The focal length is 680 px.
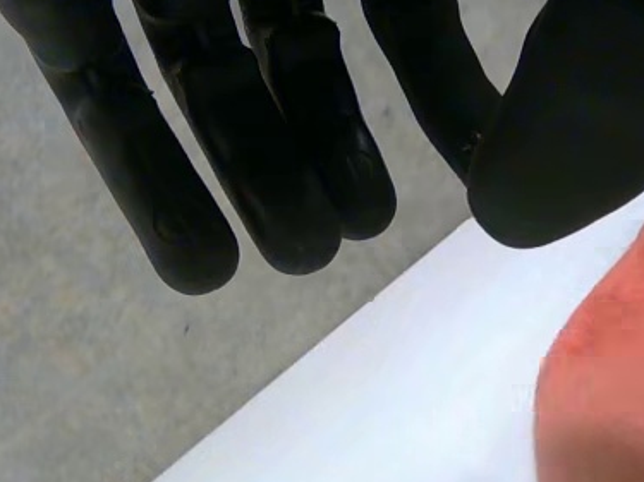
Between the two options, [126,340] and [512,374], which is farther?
[126,340]

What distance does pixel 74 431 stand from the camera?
0.665 meters

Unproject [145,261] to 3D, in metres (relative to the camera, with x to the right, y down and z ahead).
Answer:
(-0.171, 0.021, 0.673)

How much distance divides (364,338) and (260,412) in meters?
0.126

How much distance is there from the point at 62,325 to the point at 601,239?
49.2 centimetres

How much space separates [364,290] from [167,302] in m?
0.207

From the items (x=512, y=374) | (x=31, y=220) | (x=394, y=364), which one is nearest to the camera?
(x=512, y=374)

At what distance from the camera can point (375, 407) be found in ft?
1.642

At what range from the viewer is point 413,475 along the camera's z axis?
0.395 metres

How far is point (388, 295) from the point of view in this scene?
2.327ft

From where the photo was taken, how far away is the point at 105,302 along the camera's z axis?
66.6 cm

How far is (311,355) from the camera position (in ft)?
2.295

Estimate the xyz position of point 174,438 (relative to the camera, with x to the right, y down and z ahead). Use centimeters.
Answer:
(-15.0, 20.2, 69.0)

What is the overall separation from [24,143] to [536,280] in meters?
0.470

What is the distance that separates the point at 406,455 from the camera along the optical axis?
41.7 centimetres

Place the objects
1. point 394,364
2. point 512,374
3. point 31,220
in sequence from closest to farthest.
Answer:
point 512,374
point 394,364
point 31,220

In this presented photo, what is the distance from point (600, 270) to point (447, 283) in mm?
189

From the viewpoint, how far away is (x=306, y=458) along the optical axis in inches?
19.74

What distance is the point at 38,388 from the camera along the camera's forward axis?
65.5 centimetres

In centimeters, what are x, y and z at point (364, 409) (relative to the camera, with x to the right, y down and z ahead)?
(3.3, 13.0, 51.1)

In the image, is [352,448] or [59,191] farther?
[59,191]

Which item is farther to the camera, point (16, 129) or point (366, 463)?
point (16, 129)

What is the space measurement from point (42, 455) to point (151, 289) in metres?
0.190
